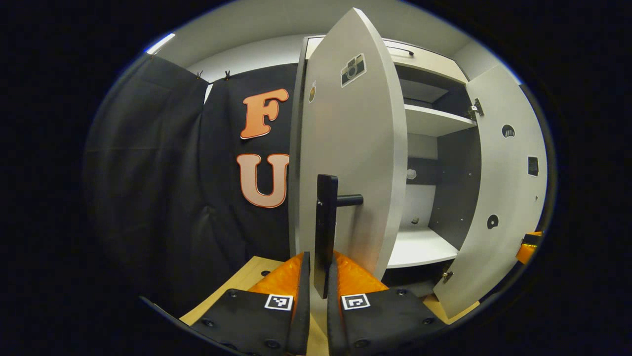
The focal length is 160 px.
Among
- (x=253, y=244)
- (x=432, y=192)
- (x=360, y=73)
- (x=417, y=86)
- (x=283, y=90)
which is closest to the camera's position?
(x=360, y=73)

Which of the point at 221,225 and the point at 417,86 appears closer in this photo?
the point at 417,86

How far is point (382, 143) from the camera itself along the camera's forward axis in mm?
91

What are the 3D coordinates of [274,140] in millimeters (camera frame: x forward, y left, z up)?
(729, 204, 214)

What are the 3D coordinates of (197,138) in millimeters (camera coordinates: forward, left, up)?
(707, 702, 272)

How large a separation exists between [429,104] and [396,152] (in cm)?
63.1

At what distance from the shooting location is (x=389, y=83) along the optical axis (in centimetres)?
7.8

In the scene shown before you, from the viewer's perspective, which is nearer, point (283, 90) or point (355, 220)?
point (355, 220)

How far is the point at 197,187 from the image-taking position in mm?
721

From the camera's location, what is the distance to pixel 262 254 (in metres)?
0.858

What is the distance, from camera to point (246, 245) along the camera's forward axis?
2.847 ft

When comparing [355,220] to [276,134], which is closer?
[355,220]

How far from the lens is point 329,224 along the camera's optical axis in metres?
0.106

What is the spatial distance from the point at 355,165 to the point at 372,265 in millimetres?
88

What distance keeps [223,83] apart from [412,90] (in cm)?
107.2

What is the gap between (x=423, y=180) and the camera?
0.549m

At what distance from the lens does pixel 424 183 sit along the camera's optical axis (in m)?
0.549

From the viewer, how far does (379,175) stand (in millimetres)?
95

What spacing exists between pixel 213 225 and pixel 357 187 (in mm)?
969

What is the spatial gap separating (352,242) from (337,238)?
0.072ft

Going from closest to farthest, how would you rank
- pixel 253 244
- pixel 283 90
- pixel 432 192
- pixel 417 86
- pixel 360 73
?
pixel 360 73
pixel 417 86
pixel 432 192
pixel 283 90
pixel 253 244

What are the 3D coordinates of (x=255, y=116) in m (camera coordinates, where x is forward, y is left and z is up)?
(0.727, 0.322, 0.373)

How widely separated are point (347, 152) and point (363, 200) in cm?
4.8
